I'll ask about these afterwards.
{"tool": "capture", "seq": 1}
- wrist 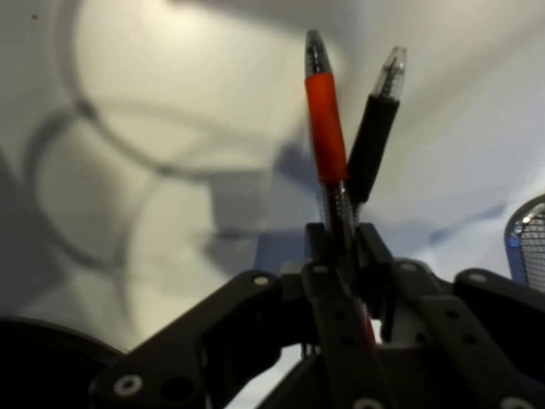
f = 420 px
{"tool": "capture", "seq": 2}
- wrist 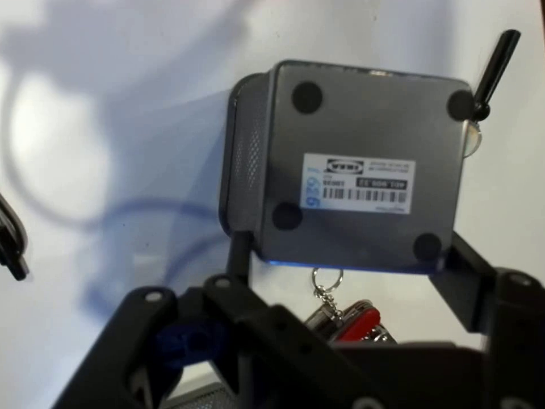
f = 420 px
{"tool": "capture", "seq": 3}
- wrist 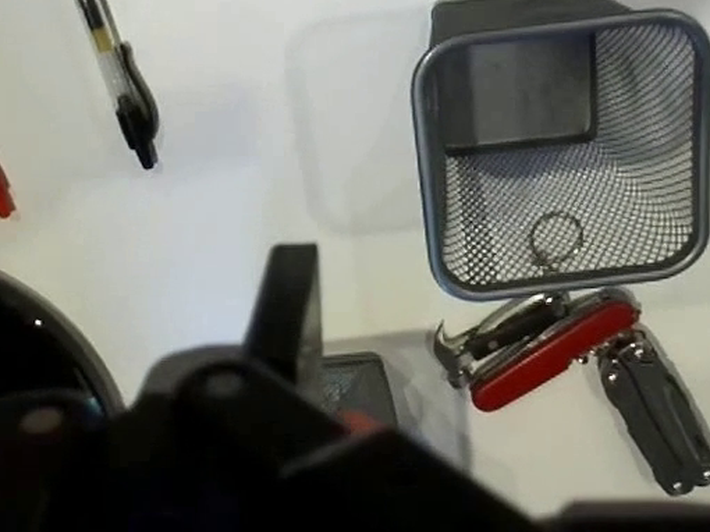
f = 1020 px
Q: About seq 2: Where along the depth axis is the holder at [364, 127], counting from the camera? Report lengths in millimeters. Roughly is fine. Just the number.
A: 135
